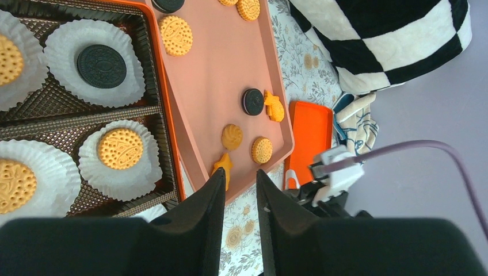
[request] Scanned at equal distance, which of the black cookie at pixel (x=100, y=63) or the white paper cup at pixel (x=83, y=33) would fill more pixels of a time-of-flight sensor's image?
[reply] the white paper cup
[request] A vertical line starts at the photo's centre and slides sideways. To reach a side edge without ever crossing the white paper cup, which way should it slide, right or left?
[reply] right
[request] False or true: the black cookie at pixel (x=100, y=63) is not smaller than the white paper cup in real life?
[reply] false
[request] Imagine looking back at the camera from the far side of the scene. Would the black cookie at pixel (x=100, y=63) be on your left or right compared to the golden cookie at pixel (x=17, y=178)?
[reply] left
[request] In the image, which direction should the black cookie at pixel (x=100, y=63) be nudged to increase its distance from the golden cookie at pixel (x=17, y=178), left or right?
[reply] right
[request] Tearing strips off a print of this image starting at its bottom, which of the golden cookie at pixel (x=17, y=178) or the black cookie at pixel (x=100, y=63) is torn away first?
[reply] the golden cookie
